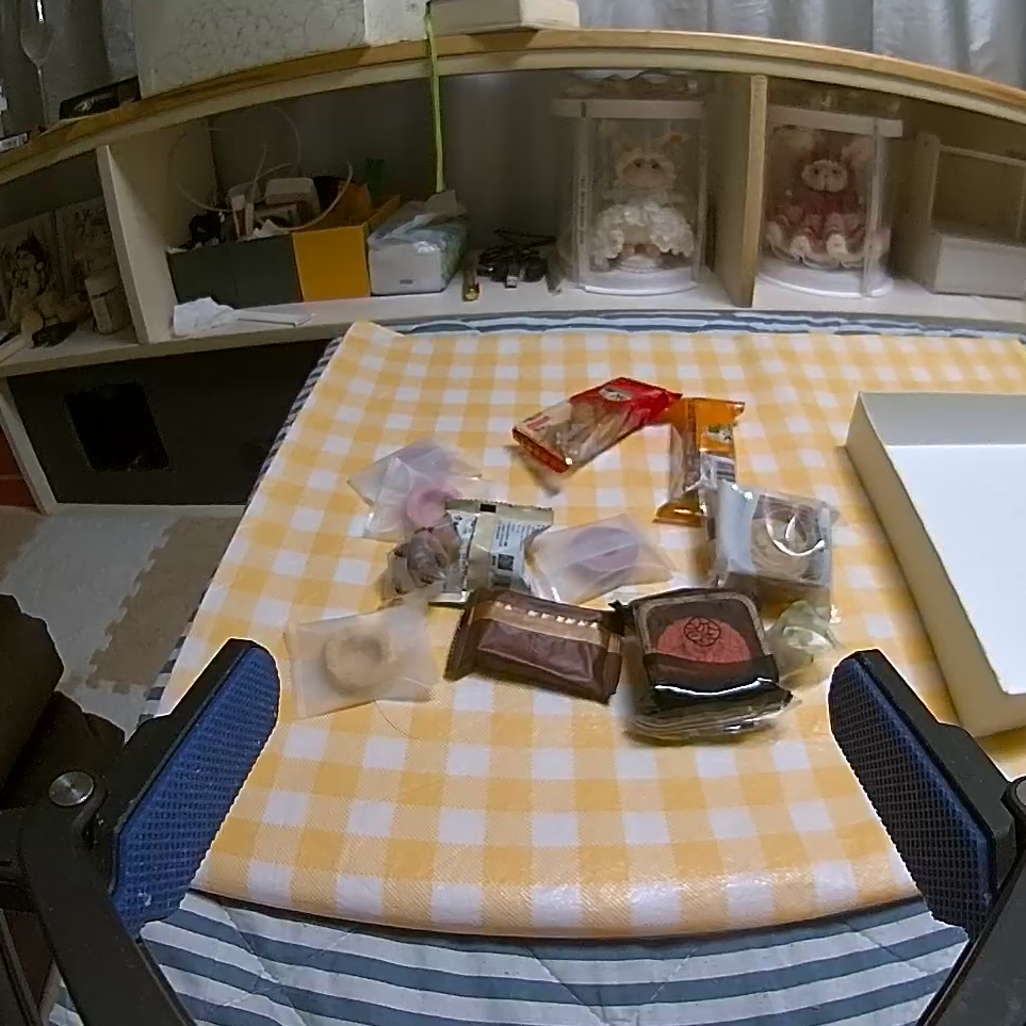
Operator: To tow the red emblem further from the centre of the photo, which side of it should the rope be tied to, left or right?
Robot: Right
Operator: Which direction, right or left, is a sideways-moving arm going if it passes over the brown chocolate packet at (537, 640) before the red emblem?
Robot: Right
